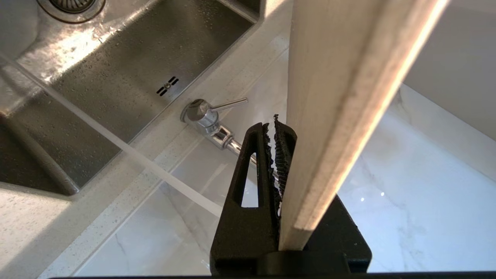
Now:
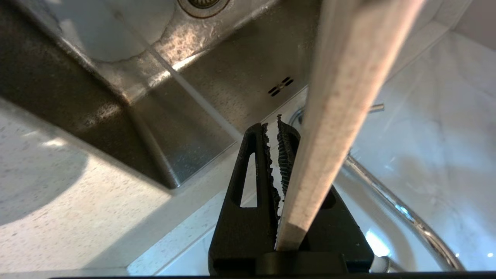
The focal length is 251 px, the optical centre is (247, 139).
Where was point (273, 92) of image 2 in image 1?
[161, 92]
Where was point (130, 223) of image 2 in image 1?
[27, 236]
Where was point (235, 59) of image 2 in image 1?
[121, 62]
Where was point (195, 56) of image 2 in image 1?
[78, 61]
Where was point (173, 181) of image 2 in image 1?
[72, 187]
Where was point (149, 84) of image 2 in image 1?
[28, 93]
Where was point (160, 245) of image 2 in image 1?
[71, 249]
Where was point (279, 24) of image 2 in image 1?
[161, 26]
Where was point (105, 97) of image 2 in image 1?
out of view
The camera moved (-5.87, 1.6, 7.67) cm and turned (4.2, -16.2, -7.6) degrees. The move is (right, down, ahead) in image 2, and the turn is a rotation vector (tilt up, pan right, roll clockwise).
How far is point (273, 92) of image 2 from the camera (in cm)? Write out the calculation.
Match in image 1: (161, 92)
Lens distortion: small
Without the rotation = (161, 92) rotated by (-4.2, 16.2, 7.6) degrees = (241, 107)
Parallax in x = 241 - 273 = -32 px
Pixels from centre = 241 - 247 = -6 px
Depth = (focal length × move right - pixels from centre × move ahead) / parallax = (251 × (-5.87) - (-6) × 7.67) / (-32) = (-1473.37 - (-46.02)) / (-32) = -1427.35 / (-32) = 44.6 cm
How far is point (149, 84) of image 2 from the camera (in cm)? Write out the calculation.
Match in image 1: (28, 93)
Lens distortion: small
Without the rotation = (28, 93) rotated by (-4.2, 16.2, 7.6) degrees = (137, 99)
Parallax in y = 99 - 84 = 15 px
Pixels from centre = 99 - 139 = -40 px
Depth = (focal length × move down - pixels from centre × move ahead) / parallax = (251 × 1.6 - (-40) × 7.67) / 15 = (401.6 - (-306.8)) / 15 = 708.4 / 15 = 47.2 cm
